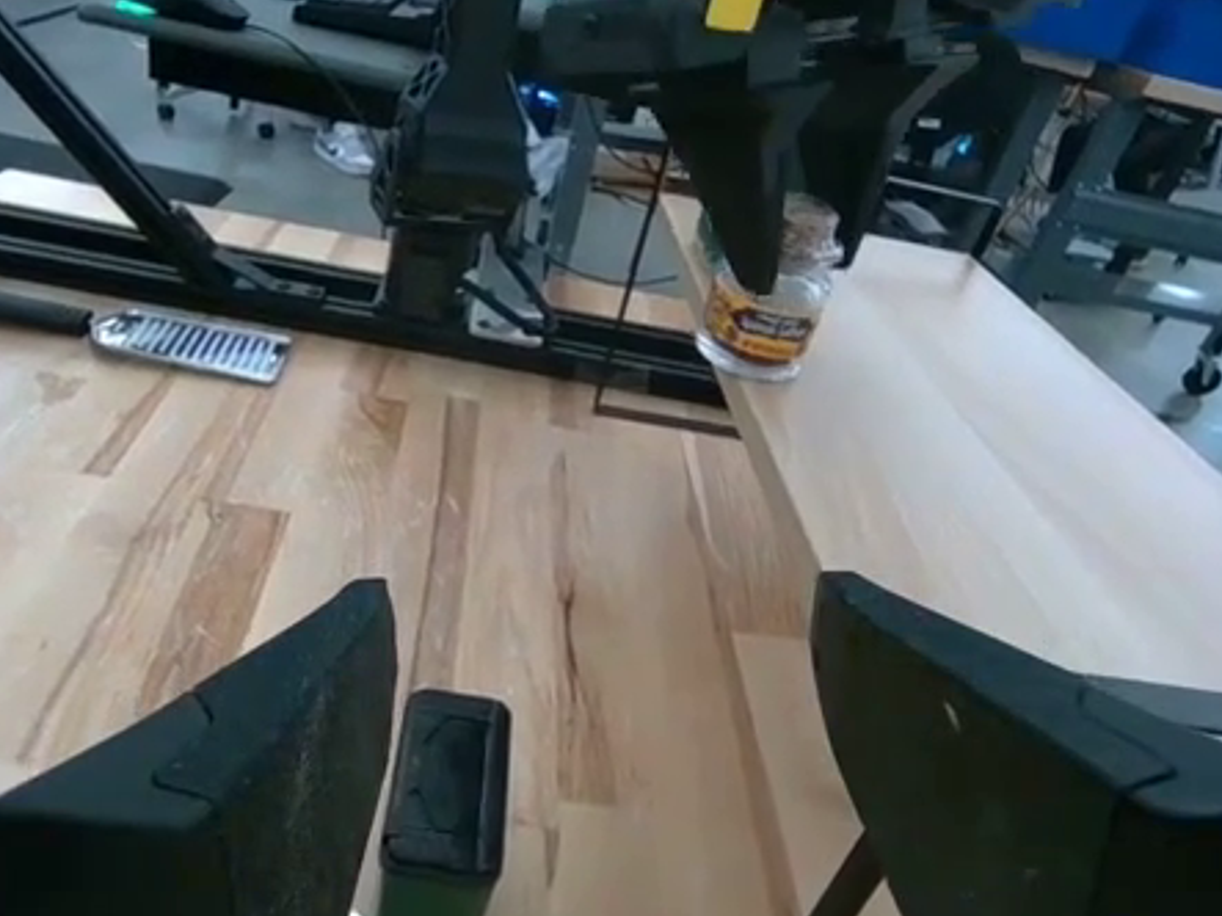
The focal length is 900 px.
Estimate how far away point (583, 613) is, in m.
0.43
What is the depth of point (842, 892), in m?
0.20
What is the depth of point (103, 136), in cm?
54.0
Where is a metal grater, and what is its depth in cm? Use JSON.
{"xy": [238, 351], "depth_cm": 55.9}
